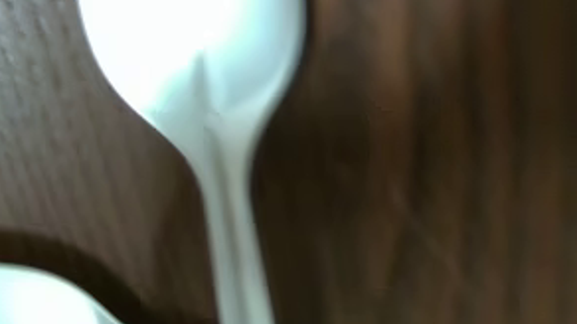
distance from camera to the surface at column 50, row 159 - 12.3 centimetres
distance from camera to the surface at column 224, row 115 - 12.1 centimetres
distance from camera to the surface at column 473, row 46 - 13.1 centimetres
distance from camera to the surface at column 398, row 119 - 13.3 centimetres
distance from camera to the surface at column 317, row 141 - 13.1 centimetres
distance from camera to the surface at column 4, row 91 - 11.8 centimetres
